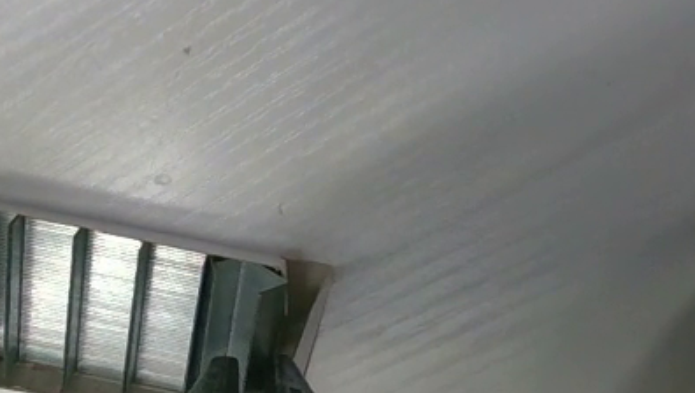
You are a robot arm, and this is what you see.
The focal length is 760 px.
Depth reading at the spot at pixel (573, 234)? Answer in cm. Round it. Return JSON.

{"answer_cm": 15}

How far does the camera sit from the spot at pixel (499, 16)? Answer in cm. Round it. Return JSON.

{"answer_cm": 14}

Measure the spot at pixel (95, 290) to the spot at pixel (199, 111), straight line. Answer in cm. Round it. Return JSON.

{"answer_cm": 4}

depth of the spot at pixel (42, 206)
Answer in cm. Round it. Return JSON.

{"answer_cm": 14}

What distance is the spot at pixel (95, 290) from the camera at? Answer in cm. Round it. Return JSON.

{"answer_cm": 15}

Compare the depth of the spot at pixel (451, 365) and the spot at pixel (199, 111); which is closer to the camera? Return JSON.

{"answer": "spot at pixel (199, 111)"}

